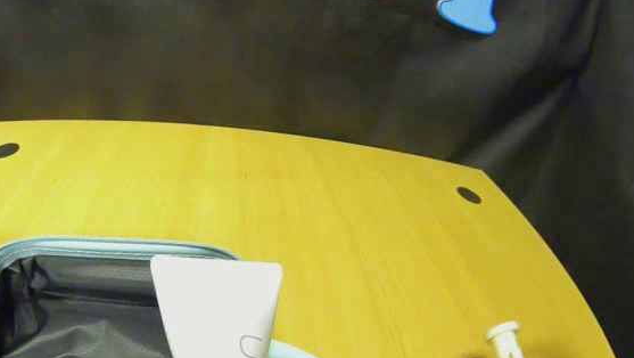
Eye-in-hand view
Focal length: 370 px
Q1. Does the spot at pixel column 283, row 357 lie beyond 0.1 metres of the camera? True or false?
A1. True.

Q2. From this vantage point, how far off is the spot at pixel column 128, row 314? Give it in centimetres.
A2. 24.9 centimetres.

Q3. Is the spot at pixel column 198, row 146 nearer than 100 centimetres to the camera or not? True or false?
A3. True.

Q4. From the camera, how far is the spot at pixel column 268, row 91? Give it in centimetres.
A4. 65.1 centimetres.

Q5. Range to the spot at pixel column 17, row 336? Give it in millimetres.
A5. 189 millimetres.

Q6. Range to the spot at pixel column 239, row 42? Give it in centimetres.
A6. 58.2 centimetres.

